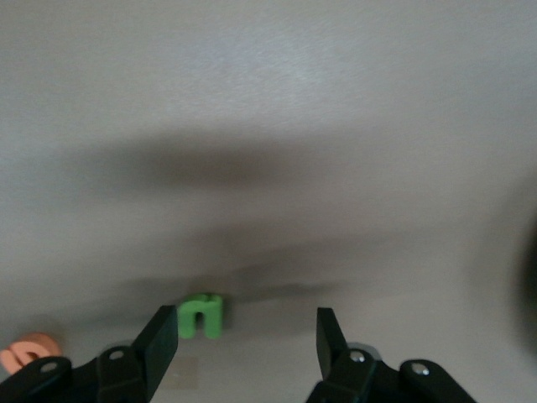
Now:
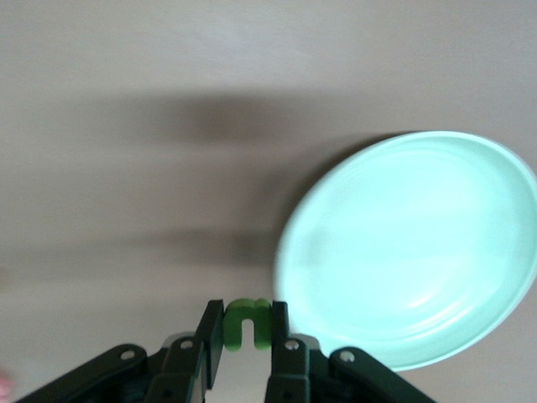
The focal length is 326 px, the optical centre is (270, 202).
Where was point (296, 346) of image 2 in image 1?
on the gripper
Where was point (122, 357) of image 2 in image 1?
on the gripper
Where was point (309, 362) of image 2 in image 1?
on the gripper
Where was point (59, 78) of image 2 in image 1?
[281, 117]
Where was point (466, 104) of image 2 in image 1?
out of view
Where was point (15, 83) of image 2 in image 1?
[231, 132]
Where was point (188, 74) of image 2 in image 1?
[426, 87]
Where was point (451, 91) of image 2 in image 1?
out of view
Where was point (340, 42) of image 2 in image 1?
out of view
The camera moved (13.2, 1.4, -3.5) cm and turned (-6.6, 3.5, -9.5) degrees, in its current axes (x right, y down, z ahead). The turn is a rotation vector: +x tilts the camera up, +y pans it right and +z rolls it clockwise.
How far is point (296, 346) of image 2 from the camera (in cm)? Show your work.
Same point in image 1: it moves with the camera, so can't triangulate
Depth ≈ 11.6 cm
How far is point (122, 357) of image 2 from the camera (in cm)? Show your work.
Same point in image 1: it moves with the camera, so can't triangulate
Depth ≈ 10.8 cm
